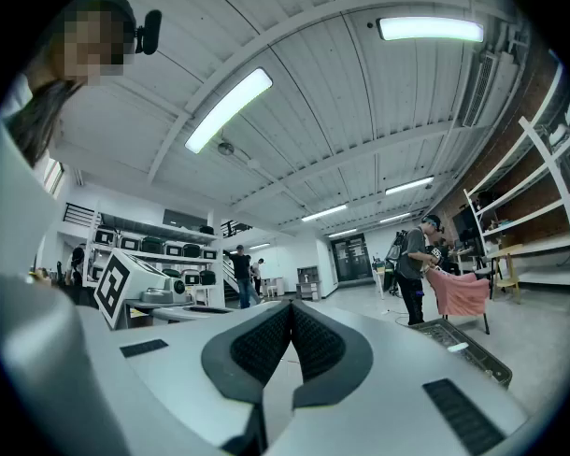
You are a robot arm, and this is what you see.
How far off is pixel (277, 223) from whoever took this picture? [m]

5.130

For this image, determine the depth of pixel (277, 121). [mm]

1658

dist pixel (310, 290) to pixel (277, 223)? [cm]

274.0

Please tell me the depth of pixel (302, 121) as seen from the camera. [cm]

167.4

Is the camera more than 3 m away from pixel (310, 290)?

Yes

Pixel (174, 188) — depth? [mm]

2456

